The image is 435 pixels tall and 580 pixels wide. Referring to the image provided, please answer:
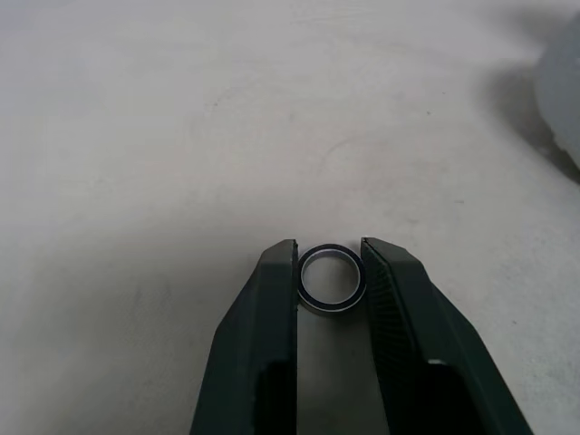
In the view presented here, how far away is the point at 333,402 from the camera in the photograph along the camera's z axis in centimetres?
7.8

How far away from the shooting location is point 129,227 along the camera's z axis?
0.107 metres

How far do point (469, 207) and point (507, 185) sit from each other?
0.020 m

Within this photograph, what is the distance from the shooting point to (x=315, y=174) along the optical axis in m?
0.123

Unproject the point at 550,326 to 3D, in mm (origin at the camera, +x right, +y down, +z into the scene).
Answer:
(68, 28, 92)

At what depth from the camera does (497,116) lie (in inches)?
5.77

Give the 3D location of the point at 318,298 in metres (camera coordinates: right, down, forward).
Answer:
(0.008, 0.022, 0.097)

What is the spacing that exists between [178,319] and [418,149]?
0.331ft

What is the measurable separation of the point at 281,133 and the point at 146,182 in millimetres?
52

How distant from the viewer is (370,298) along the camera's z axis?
9.0 cm

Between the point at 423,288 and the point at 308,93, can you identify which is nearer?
the point at 423,288

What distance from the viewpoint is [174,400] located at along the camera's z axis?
7.9 cm

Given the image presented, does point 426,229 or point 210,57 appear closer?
point 426,229

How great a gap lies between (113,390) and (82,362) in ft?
0.036

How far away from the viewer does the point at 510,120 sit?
0.477 feet

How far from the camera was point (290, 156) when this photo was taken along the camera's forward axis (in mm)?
128

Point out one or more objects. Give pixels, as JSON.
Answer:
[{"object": "tiny metal ring", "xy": [333, 278]}]
